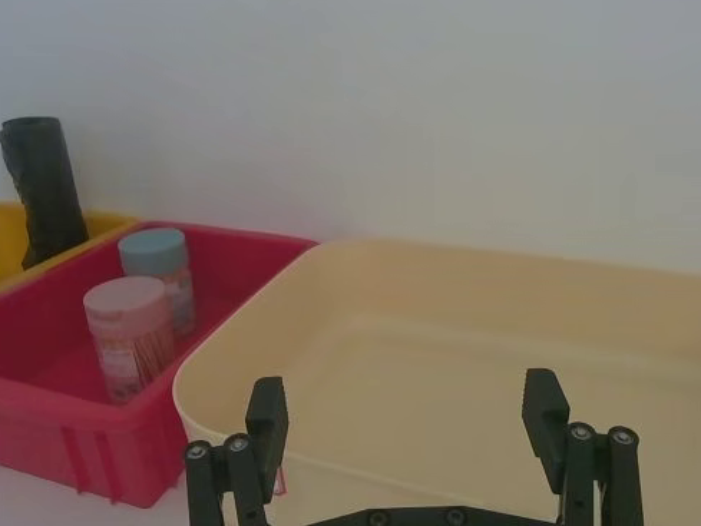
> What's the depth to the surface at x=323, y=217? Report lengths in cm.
Around 47.5 cm
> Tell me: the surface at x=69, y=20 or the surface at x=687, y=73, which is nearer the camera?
The surface at x=687, y=73
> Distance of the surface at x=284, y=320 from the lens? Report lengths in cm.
Around 40.1 cm
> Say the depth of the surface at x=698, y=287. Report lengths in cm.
Around 37.2 cm
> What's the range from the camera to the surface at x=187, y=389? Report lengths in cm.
Around 29.2 cm
